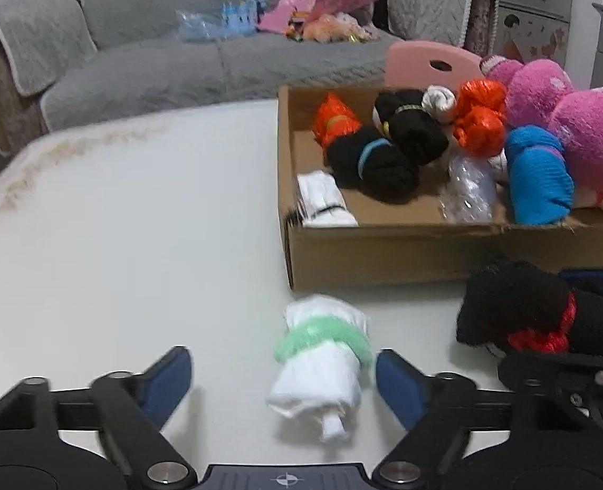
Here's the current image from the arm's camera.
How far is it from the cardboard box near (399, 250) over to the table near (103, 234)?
Taking depth into account, the cardboard box near (399, 250) and the table near (103, 234) are 210 mm apart.
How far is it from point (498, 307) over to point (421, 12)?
Taking depth into account, point (498, 307) and point (421, 12) are 1177 mm apart.
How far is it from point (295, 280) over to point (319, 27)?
Taking depth into account, point (295, 280) and point (319, 27) are 1137 mm apart.
